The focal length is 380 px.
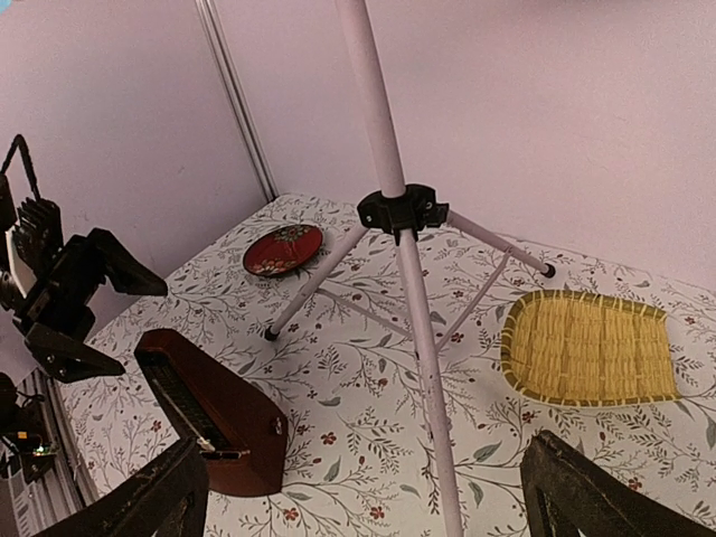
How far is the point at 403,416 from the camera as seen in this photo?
1.292ft

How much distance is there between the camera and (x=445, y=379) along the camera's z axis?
419mm

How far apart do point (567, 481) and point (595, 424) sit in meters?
0.336

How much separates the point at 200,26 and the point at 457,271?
2.544 feet

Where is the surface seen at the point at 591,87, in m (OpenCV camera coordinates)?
(0.286, -0.220, 0.375)

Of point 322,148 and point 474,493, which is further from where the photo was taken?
point 322,148

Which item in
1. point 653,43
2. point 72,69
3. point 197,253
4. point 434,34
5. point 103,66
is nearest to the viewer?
point 653,43

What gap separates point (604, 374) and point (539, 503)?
353mm

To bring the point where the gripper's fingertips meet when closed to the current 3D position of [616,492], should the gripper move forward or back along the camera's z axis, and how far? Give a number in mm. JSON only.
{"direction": "back", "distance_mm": 37}

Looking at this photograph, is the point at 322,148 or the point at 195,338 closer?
the point at 195,338

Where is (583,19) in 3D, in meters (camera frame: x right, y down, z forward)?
(0.263, -0.289, 0.329)

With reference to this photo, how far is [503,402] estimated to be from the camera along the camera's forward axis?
0.375 m

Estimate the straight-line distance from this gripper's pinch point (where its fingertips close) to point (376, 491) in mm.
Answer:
292

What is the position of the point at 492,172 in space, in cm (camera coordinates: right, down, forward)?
(20.5, -14.4, 55.1)

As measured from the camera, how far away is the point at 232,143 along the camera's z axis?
0.873m

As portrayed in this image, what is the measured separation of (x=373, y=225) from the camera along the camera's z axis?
0.990ft

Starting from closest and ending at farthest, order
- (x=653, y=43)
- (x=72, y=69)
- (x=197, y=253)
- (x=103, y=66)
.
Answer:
(x=653, y=43)
(x=72, y=69)
(x=103, y=66)
(x=197, y=253)

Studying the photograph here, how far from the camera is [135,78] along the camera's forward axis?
0.645 metres

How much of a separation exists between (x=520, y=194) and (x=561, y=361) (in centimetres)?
27.0

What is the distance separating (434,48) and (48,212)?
0.511 meters

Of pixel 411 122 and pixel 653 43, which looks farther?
pixel 411 122

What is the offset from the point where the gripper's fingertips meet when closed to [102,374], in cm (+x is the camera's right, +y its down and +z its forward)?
(-19.7, 3.0, 14.4)

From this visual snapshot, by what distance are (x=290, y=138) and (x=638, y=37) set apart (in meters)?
0.703

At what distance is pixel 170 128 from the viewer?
74.3 cm

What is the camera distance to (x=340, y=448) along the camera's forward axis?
0.379 m

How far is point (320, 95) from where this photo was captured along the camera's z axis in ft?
2.237

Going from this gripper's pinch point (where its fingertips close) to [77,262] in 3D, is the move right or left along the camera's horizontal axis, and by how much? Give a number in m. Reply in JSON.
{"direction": "left", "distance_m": 0.239}
